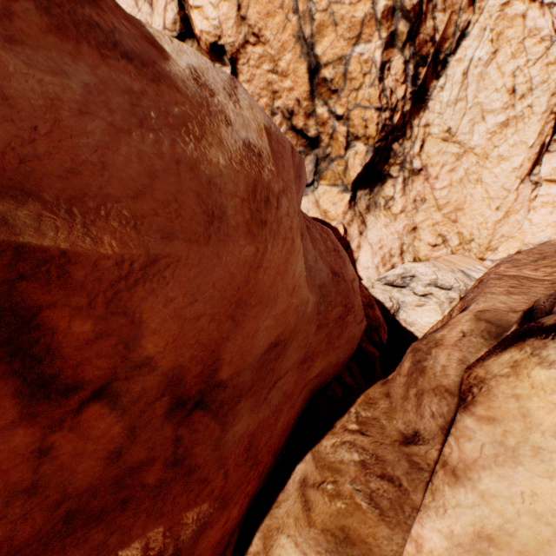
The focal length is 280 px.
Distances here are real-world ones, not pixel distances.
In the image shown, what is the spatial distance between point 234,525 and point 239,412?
8.93 ft

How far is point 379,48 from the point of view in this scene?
663 inches

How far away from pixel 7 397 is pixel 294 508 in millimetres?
5335

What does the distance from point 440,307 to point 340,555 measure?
17865 mm

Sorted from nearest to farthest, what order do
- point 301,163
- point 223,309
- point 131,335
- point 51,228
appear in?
point 51,228 → point 131,335 → point 223,309 → point 301,163

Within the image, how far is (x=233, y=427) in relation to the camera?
396 centimetres

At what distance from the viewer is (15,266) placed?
1354 mm

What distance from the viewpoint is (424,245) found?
2209cm

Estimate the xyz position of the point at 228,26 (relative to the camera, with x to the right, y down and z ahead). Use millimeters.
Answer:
(-3173, -16256, 17969)

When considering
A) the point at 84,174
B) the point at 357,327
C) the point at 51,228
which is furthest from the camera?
the point at 357,327

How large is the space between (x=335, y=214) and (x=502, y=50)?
49.2 ft

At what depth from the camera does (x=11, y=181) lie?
130 cm

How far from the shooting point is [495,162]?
68.0 ft

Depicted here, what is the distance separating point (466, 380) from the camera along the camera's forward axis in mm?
3568

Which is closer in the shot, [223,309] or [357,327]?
[223,309]

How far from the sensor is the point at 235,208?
2.65m

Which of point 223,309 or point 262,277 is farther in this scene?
point 262,277

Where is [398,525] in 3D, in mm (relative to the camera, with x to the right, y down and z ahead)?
(1850, 3799, 4273)

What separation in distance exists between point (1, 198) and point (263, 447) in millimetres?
4962

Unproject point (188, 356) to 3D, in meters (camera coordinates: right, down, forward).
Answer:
(-0.90, 0.80, 2.82)

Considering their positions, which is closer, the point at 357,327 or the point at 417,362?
the point at 417,362

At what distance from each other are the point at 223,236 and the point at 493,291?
326 inches

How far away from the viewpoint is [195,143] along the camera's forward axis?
2260 mm
